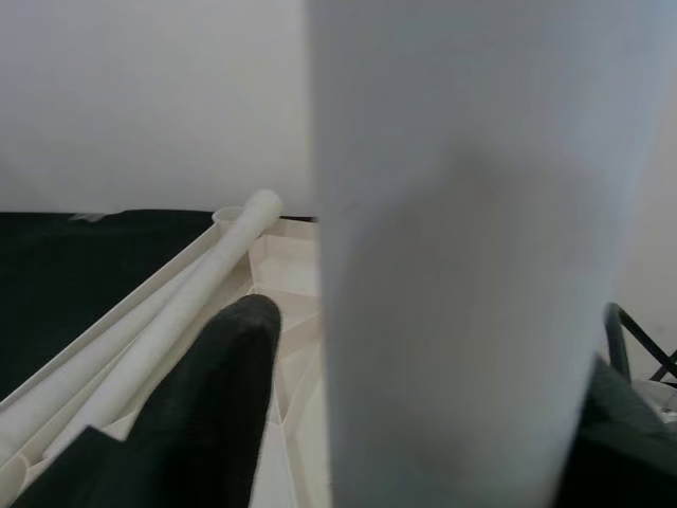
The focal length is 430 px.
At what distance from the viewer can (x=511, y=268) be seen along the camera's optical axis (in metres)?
0.058

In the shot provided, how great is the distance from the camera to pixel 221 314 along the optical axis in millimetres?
91

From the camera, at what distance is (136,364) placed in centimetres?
36.2

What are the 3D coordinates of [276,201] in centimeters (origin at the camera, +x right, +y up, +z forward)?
(-8.9, 7.0, 57.4)

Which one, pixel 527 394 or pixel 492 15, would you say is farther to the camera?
pixel 492 15

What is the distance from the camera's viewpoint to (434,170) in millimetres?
98

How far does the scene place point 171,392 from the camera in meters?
0.072

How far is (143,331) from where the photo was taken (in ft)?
1.278

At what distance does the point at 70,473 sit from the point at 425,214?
0.079 meters

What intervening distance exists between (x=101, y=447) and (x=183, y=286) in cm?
38.3

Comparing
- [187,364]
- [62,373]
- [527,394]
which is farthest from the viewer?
[62,373]

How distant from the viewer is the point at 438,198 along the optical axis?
0.076 m

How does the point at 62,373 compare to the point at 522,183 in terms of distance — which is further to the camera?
the point at 62,373

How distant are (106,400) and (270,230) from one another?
288 mm

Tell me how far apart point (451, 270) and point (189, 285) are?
16.16 inches

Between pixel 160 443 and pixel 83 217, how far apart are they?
2.351 ft

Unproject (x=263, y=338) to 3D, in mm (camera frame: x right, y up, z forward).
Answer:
(-15, -15, 80)

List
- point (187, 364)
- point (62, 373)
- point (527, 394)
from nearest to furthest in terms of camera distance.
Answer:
1. point (527, 394)
2. point (187, 364)
3. point (62, 373)

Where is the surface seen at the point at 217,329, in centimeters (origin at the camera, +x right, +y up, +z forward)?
(-2.4, -1.4, 8.3)

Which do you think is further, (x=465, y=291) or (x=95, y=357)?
(x=95, y=357)

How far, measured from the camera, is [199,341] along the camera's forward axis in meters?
0.084

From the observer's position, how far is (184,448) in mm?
62

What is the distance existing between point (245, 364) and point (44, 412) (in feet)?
1.102
